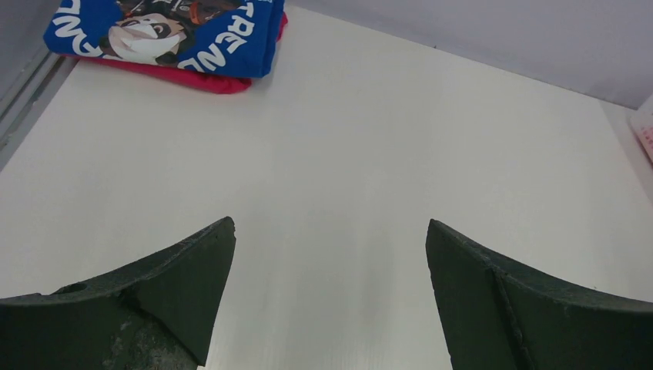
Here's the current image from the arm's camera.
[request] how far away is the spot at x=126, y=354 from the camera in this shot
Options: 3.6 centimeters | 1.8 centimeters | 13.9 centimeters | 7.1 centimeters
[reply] 7.1 centimeters
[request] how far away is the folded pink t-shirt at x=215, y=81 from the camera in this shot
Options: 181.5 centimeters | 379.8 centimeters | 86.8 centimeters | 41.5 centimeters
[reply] 41.5 centimeters
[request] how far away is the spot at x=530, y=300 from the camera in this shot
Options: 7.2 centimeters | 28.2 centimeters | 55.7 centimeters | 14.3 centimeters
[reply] 7.2 centimeters
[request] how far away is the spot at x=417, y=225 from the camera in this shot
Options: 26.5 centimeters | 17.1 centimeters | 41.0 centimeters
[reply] 41.0 centimeters
